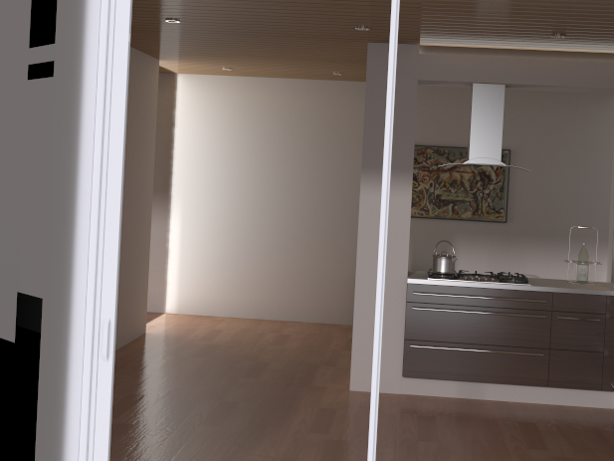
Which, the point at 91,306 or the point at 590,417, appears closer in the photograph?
the point at 91,306

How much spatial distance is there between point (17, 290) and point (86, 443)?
2.17 feet

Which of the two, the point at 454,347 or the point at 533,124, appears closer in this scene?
the point at 454,347

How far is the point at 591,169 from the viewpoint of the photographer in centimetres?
944

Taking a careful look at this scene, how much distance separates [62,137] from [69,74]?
251mm

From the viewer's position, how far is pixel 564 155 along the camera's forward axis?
31.0ft

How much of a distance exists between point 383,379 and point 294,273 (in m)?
3.17

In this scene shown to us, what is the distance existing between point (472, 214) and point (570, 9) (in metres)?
4.75

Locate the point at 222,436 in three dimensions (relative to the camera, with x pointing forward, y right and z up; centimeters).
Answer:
(562, -53, -128)

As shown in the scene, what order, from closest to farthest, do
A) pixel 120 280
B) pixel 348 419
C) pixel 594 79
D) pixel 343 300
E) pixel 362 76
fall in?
pixel 348 419
pixel 594 79
pixel 120 280
pixel 362 76
pixel 343 300

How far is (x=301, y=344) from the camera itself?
28.5ft

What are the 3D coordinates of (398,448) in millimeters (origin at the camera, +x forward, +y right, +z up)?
(5521, 568, -1346)

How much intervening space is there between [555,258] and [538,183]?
2.74 feet

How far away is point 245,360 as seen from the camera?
781 cm

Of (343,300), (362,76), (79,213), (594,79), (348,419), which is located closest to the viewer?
(79,213)

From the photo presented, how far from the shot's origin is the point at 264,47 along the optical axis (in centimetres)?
735

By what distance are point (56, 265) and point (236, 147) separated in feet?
21.1

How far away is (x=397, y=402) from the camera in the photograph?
260 inches

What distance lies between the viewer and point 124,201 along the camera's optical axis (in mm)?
7965

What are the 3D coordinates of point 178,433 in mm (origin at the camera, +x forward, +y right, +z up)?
(5652, -801, -1268)

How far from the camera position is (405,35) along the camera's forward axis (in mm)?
6285

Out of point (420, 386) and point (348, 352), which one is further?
point (348, 352)

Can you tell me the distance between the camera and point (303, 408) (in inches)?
250
